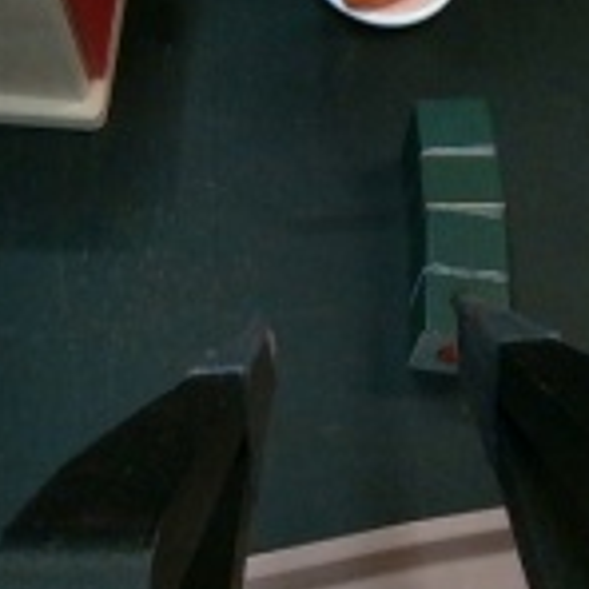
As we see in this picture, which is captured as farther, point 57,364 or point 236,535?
point 57,364

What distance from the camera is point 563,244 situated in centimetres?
31.7

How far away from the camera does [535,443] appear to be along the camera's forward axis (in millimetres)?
83

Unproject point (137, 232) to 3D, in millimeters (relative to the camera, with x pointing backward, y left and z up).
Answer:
(-316, 77, 23)

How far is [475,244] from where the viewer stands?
0.870ft

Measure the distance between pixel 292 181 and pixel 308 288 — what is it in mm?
46

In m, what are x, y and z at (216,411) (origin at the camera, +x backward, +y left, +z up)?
(-0.087, 0.010, -0.012)

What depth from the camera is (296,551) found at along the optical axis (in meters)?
0.266

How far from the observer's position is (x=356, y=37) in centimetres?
35.4

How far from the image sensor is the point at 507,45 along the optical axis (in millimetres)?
354

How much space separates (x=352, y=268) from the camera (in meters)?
0.312

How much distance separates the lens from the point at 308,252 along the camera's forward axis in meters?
0.315

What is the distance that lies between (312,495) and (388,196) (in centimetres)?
12.0

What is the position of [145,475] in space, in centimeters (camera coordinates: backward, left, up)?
(-7.3, 1.7, -1.5)

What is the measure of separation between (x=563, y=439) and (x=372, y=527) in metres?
0.214

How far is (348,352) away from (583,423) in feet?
0.760

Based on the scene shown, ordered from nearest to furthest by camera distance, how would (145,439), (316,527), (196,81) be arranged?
(145,439) < (316,527) < (196,81)

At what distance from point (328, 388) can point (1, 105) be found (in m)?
0.197

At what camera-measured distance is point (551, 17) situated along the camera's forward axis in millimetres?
361

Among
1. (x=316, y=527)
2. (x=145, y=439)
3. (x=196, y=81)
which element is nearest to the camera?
(x=145, y=439)

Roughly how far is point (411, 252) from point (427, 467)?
75mm

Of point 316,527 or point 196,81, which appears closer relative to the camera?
point 316,527

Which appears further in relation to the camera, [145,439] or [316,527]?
[316,527]
